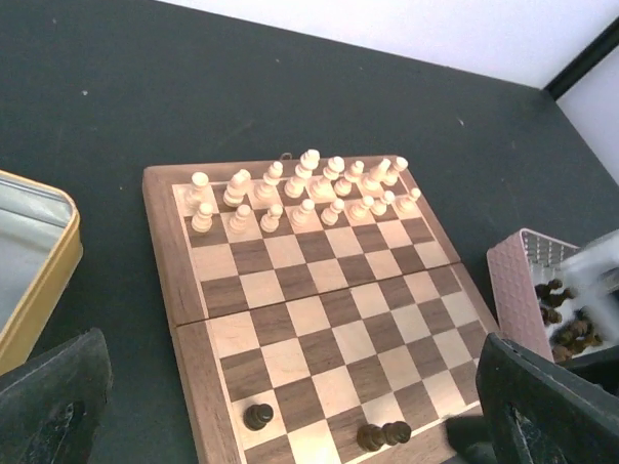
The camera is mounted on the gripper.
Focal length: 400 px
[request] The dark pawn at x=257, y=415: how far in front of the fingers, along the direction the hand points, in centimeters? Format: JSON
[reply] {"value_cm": 9.5}
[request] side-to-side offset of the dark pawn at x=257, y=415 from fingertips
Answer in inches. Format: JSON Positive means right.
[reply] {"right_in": -0.9}
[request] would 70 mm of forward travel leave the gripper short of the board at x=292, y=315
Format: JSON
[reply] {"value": true}
